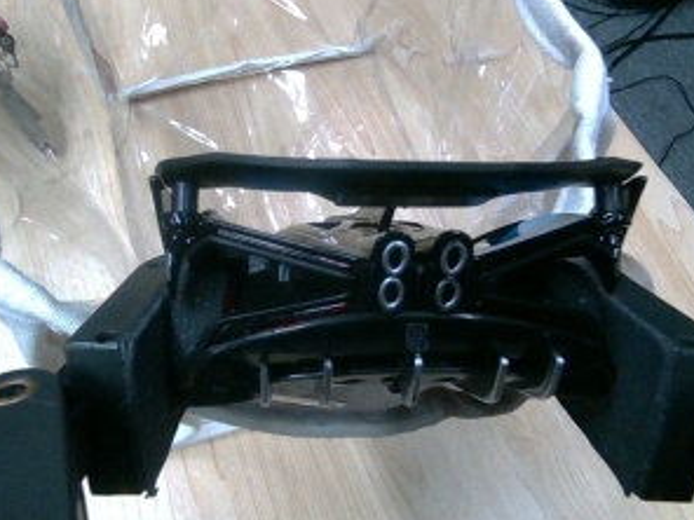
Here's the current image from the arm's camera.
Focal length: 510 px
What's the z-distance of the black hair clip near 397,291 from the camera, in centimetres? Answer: 7.5
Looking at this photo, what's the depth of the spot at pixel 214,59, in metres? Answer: 0.377
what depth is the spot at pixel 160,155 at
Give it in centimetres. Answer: 33.5
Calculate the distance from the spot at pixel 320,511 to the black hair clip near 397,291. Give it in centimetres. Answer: 21.5
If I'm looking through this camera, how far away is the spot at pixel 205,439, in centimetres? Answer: 26.1
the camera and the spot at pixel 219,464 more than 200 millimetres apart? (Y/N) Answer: Y
